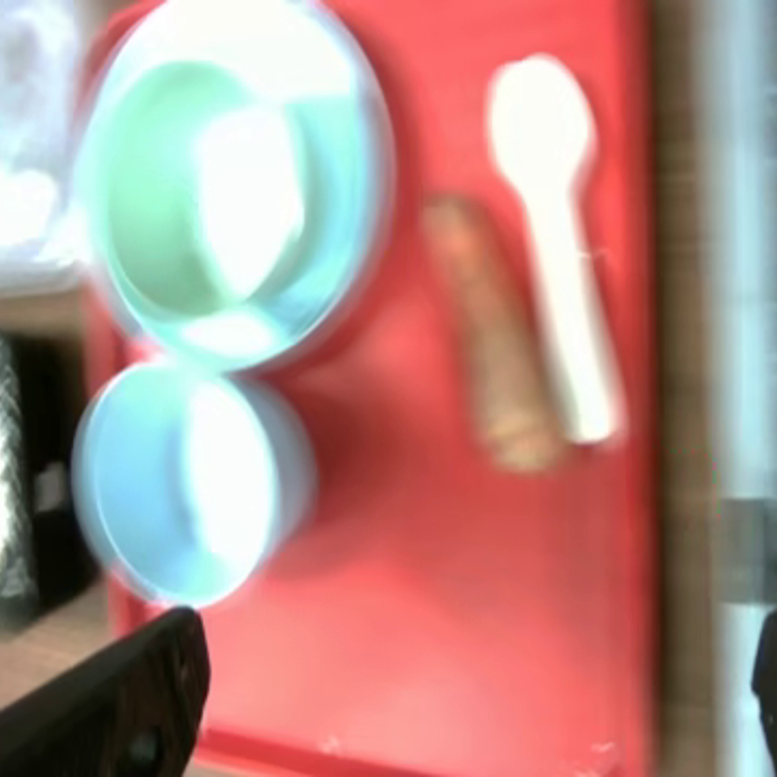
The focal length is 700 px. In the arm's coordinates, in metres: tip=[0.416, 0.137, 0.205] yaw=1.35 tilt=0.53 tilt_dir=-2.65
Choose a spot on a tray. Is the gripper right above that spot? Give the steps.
Tray: at (443, 605)
Spot straight below the gripper: (664, 456)
Error right in the image ≈ -0.103 m
Error up in the image ≈ -0.079 m
Image right, in the arm's axes = (cos(yaw), sin(yaw)) = (cos(1.35), sin(1.35)) = (0.219, 0.976)
Image up, in the arm's axes = (-sin(yaw), cos(yaw)) = (-0.976, 0.219)
Move = error right × image right + error up × image up = -0.103 × (0.219, 0.976) + (-0.079) × (-0.976, 0.219) = (0.055, -0.118) m
New position = tip + move = (0.416, 0.137) + (0.055, -0.118) = (0.471, 0.019) m
Distance to move = √(0.055² + (-0.118)²) = 0.130 m
Lined up (within 0.02 m)? 0.130 ≥ 0.02, so no
